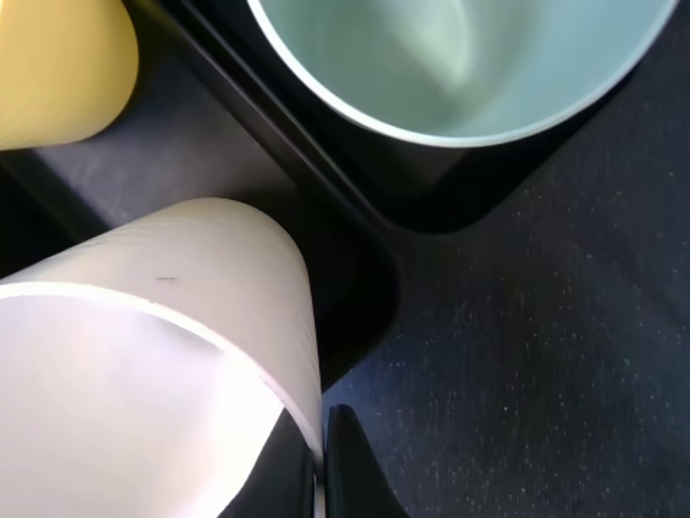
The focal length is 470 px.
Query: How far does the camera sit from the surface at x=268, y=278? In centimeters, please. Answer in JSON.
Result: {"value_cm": 11.2}
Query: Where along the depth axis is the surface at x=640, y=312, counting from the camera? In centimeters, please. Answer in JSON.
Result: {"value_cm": 19.3}
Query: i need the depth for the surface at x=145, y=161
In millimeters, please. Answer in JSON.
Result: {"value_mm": 165}
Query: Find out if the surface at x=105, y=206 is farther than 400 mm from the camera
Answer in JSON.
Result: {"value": false}
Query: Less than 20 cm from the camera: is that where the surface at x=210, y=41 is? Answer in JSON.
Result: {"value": true}
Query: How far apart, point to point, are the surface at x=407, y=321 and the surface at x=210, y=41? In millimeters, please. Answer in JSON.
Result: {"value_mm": 124}
